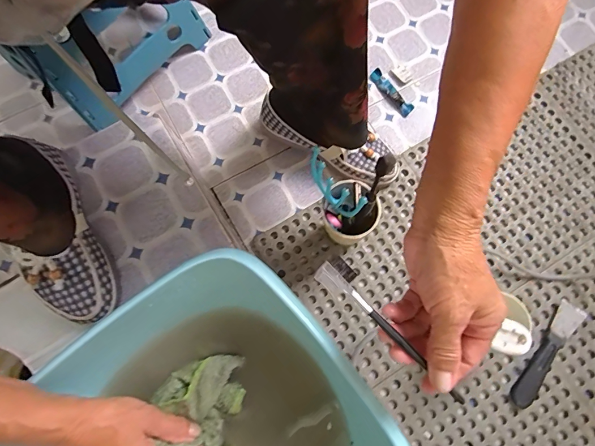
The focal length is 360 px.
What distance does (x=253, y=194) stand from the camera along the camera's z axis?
0.62 meters

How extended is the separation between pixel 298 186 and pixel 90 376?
0.38 meters

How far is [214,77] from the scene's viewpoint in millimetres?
695

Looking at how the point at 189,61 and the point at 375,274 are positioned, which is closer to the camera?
the point at 375,274

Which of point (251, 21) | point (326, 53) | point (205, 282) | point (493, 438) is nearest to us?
point (251, 21)

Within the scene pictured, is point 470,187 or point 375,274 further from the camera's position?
point 375,274

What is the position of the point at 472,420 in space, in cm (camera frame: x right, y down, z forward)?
(25.2, 28.3, 50.0)

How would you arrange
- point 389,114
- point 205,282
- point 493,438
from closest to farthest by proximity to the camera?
1. point 205,282
2. point 493,438
3. point 389,114

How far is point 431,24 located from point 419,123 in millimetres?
226

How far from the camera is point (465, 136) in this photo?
24.4 cm

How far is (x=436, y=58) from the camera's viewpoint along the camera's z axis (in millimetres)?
671

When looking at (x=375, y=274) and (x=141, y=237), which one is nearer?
(x=141, y=237)

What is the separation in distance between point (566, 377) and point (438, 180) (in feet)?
1.51

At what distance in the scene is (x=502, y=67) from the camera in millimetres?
226

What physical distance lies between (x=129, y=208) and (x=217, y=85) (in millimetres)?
302

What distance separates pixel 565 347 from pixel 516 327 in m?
0.18

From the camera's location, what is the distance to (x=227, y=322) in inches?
17.01

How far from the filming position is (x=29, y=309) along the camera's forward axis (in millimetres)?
519

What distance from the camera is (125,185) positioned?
1.731ft

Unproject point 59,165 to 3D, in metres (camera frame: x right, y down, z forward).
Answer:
(-0.297, -0.072, 0.485)

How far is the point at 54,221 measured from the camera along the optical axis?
336 mm

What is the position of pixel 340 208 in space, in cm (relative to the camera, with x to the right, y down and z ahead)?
(5.6, -1.8, 45.6)

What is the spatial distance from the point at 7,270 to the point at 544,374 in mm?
753
